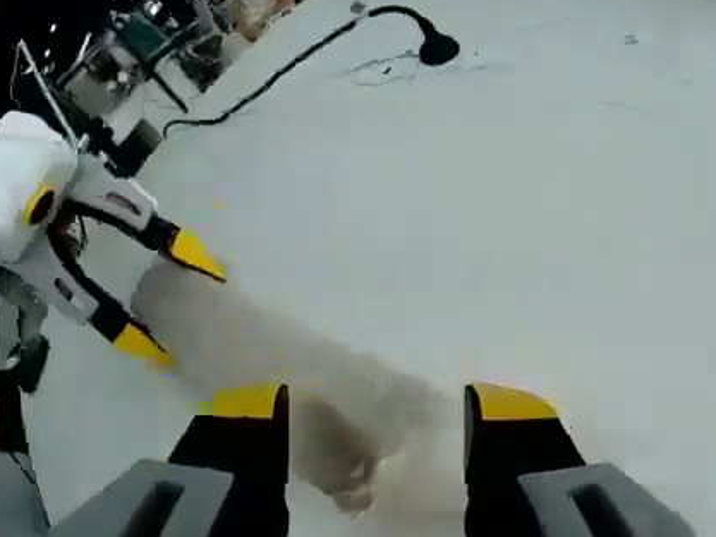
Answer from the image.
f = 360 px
> Let me know the depth of the spot at 239,271. Answer in cm. A rough figure will do. Leave out the unit.
26
> Range to the spot at 507,333 (cm)? A rough figure will do. Leave out the unit.
16
> Which is farther away in this picture, the spot at 620,220 or the spot at 395,225?
spot at 395,225
> For this image, determine the depth of the spot at 577,366. Answer in cm. A rough figure will do. Leave out the unit.
14
> In this picture, how far from the camera is the spot at 445,386 (cm)? A rough figure will do. Leave out the unit.
16
> what is distance between the spot at 577,366 and the spot at 507,333
Answer in cm. A rough figure will do. Leave out the unit.
4
> how far apart the spot at 651,71 and the spot at 445,386
Answer in cm. A rough figure will do. Leave out the unit.
28
